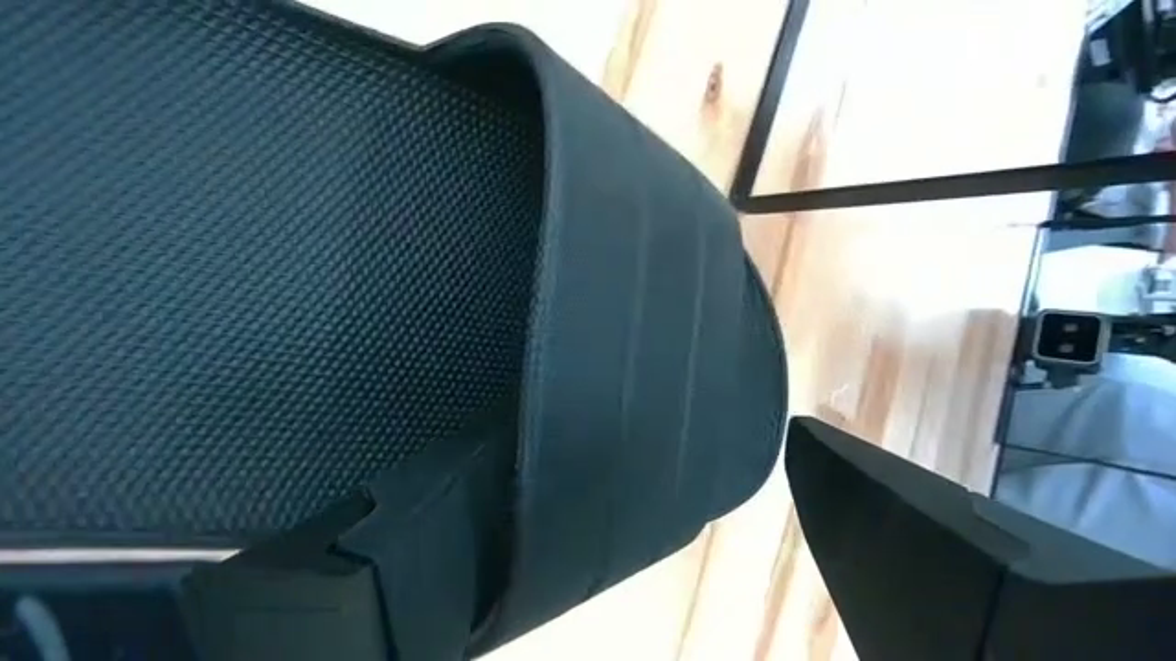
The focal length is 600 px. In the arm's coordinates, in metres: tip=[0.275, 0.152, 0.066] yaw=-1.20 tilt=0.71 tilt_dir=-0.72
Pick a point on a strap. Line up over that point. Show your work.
Strap: pixel (644, 331)
Where the gripper would land: (632, 436)
Gap right in the image ≈ 0.003 m
Gap up in the image ≈ 0.019 m
Image right, in the arm's axes = (cos(yaw), sin(yaw)) = (cos(-1.20), sin(-1.20)) = (0.362, -0.932)
Image up, in the arm's axes = (-sin(yaw), cos(yaw)) = (0.932, 0.362)
Move = gap right × image right + gap up × image up = 0.003 × (0.362, -0.932) + 0.019 × (0.932, 0.362) = (0.019, 0.004) m
Target = tip + move = (0.275, 0.152) + (0.019, 0.004) = (0.294, 0.156) m
Distance to move = √(0.019² + 0.004²) = 0.019 m
Lined up before moving (within 0.02 m)? 0.019 < 0.02, so yes
